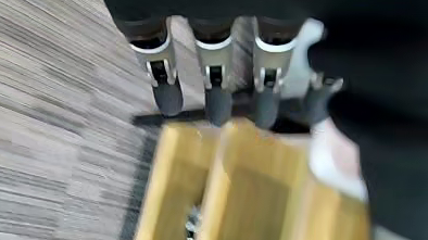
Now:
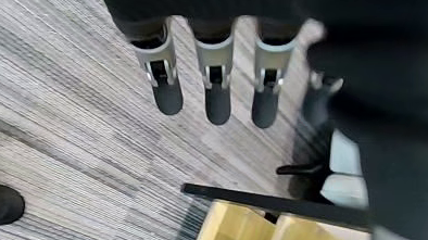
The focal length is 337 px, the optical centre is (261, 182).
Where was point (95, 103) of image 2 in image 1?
[14, 36]
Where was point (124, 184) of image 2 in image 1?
[67, 121]
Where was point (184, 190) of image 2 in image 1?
[134, 123]
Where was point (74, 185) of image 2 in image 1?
[12, 126]
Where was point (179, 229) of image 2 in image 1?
[138, 163]
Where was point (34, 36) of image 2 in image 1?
out of view
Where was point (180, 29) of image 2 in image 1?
out of view
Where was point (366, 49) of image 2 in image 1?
on the gripper
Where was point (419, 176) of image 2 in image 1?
on the gripper
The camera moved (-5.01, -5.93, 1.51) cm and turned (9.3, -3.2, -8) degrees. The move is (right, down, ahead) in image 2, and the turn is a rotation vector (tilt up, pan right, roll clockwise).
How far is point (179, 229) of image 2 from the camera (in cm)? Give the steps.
In image 1: (138, 163)
Lens distortion: small
Without the rotation = (138, 163) rotated by (-9.3, 3.2, 8) degrees = (159, 202)
Disparity in y = 202 - 229 = -27 px
Pixels from centre = 202 - 182 = 20 px
Depth = (focal length · move down - pixels from centre · move ahead) / disparity = (337 · (-5.93) - 20 · 1.51) / (-27) = (-1998.41 - 30.2) / (-27) = -2028.61 / (-27) = 75.1 cm
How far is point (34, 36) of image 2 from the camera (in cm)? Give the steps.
In image 1: out of view, so can't triangulate
Estimated depth ≈ 52.7 cm
